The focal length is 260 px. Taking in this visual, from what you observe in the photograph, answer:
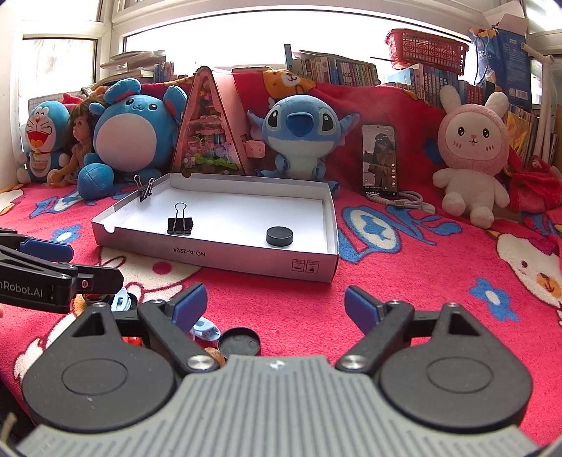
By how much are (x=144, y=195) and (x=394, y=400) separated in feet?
1.414

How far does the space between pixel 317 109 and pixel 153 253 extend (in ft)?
1.164

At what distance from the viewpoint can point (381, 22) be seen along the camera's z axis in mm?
566

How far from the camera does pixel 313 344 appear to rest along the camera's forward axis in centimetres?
19.2

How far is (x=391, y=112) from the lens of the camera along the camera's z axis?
49.1cm

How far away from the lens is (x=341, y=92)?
0.520 meters

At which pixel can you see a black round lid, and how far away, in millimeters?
(240, 343), 186 millimeters

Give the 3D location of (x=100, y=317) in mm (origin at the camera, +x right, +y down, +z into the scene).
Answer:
(-61, 31, 70)

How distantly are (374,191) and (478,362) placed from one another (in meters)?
0.492

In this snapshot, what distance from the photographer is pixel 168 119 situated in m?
0.489

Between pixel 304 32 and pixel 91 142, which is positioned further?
pixel 304 32

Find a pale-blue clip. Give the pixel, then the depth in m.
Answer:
(206, 329), 0.179 m

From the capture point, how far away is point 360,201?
0.473 meters

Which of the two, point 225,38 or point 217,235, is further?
point 225,38

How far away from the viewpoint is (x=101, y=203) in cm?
39.6

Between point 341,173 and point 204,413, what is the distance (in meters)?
0.538

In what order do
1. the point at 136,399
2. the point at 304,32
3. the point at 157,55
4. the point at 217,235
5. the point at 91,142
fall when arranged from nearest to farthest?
the point at 136,399 < the point at 217,235 < the point at 91,142 < the point at 157,55 < the point at 304,32

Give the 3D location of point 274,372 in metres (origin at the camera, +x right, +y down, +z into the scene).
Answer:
(-0.001, 0.032, 0.053)

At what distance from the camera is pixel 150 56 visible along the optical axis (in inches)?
21.10
